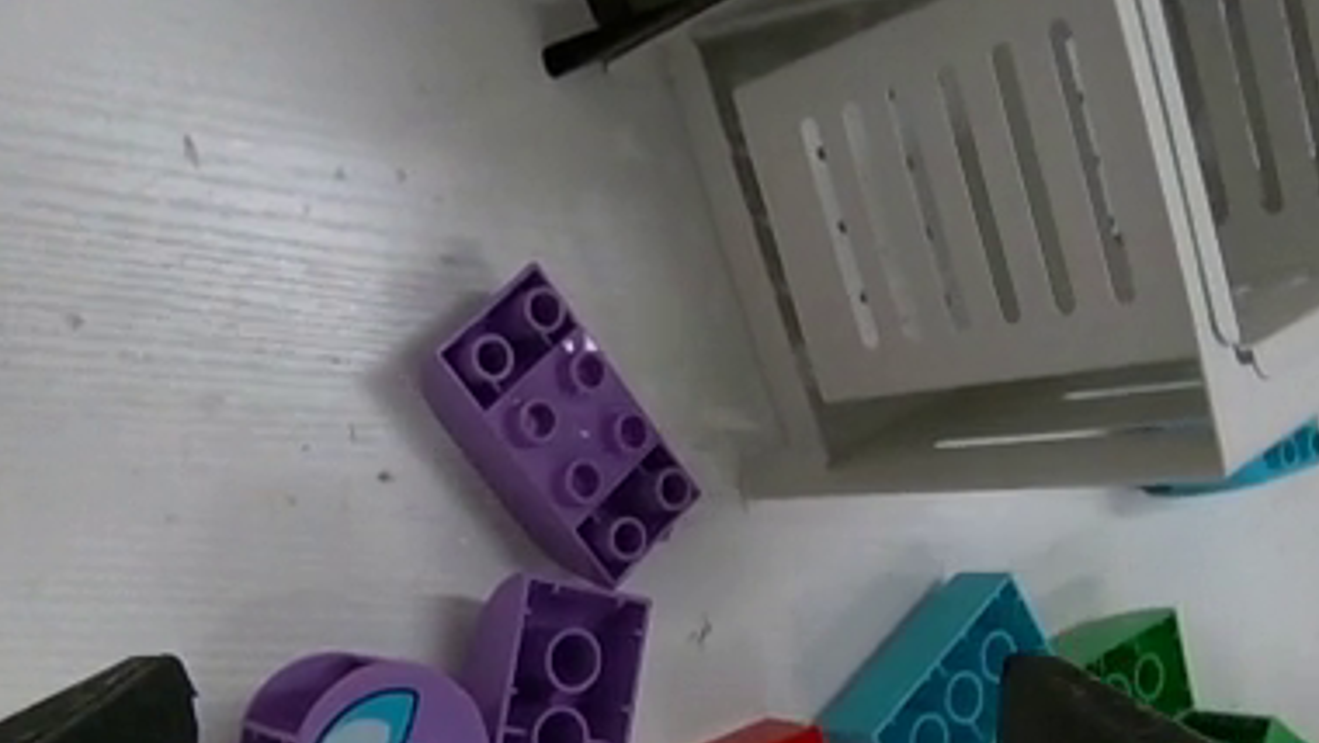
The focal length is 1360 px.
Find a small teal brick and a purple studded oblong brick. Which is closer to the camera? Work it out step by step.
Small teal brick: pixel (911, 727), depth ≈ 33.4 cm
Purple studded oblong brick: pixel (525, 387), depth ≈ 27.7 cm
Compare the depths: 27.7 < 33.4
Closer: purple studded oblong brick
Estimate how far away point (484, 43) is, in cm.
29.4
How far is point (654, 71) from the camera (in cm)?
31.8
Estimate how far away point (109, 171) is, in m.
0.250
